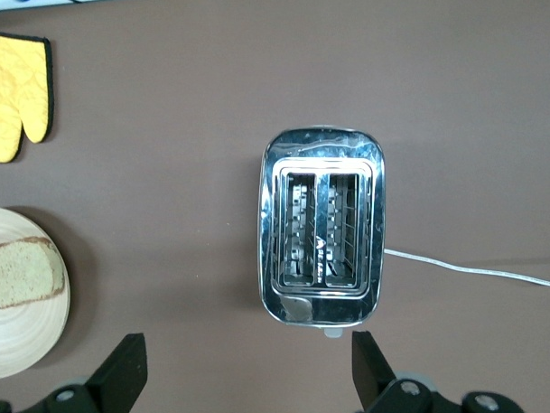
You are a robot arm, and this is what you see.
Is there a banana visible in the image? No, there is not.
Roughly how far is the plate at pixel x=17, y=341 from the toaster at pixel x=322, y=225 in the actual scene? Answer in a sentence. The real-world distance between the plate at pixel x=17, y=341 and the toaster at pixel x=322, y=225 is approximately 597 mm.
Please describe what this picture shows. The picture shows an overhead view of a shiny two-slot toaster on a plain surface, with bread on a plate and part of an oven mitt at the left and dark gripper parts along the bottom edge.
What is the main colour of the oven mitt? The oven mitt is mainly yellow.
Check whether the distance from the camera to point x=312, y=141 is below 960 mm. yes
